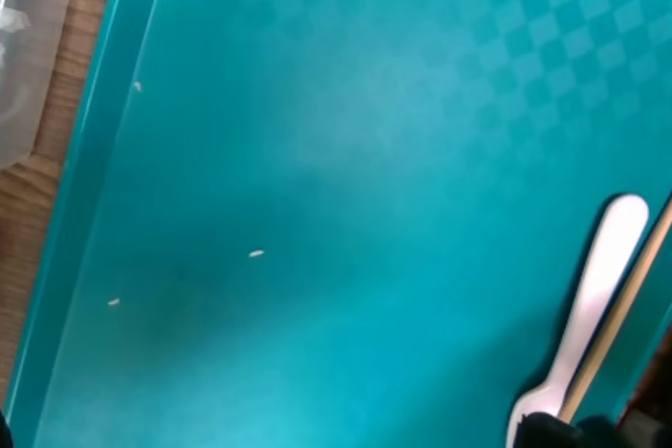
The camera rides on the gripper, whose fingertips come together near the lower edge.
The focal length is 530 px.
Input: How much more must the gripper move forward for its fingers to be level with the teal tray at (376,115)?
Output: 180 mm
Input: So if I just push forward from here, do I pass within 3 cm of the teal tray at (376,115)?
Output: no
